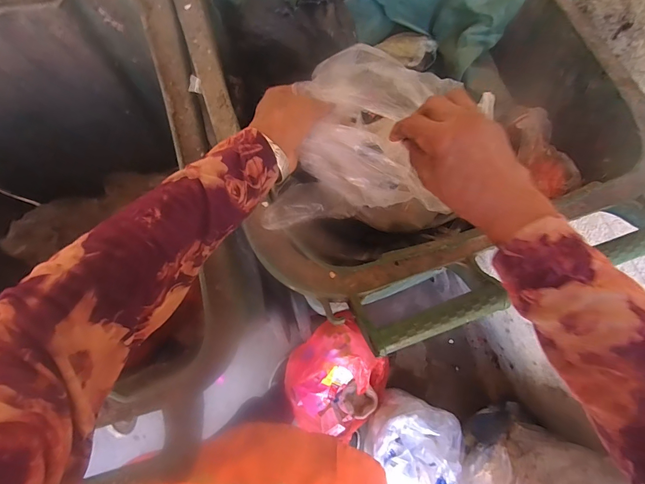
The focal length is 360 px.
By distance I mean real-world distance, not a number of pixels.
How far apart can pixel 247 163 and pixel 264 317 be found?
3.137 feet

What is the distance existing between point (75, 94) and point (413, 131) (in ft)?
2.28

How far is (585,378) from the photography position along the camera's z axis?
25.0 centimetres

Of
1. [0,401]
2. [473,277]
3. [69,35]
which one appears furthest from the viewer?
[69,35]

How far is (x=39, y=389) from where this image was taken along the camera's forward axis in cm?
21.4

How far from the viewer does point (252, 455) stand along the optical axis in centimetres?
43.1

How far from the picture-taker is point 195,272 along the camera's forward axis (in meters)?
0.31

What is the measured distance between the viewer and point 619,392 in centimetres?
22.8

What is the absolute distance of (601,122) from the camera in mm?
518

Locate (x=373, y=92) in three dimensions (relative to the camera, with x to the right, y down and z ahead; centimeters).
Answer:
(5.4, -15.9, 38.2)

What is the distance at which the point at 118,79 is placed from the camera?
26.75 inches

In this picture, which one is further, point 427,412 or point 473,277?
point 427,412

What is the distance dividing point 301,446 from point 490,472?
714mm

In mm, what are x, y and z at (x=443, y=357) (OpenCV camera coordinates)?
(445, 424, 1314)

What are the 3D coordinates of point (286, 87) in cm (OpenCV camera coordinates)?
(-3.7, -15.9, 36.7)

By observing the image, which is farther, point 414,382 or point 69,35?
point 414,382

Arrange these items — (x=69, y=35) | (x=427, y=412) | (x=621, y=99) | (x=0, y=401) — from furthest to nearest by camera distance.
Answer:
(x=427, y=412)
(x=69, y=35)
(x=621, y=99)
(x=0, y=401)

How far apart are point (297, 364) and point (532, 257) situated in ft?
3.01

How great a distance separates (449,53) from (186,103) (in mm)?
449

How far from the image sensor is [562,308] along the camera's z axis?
25.5cm

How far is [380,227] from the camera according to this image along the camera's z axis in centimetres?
48.0

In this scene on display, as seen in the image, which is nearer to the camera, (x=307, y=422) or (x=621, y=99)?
(x=621, y=99)

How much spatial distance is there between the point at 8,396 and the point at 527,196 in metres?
0.36
